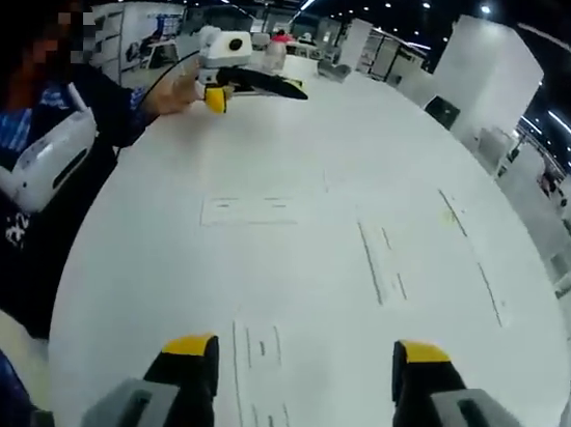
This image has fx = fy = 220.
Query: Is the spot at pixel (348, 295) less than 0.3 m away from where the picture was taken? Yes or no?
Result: yes
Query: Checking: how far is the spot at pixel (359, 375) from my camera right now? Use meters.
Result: 0.129 m
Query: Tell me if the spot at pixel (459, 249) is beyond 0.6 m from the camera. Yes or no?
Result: no
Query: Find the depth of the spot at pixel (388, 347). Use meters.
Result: 0.147 m
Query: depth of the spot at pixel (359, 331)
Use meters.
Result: 0.156 m
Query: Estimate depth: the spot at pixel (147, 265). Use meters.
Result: 0.164 m
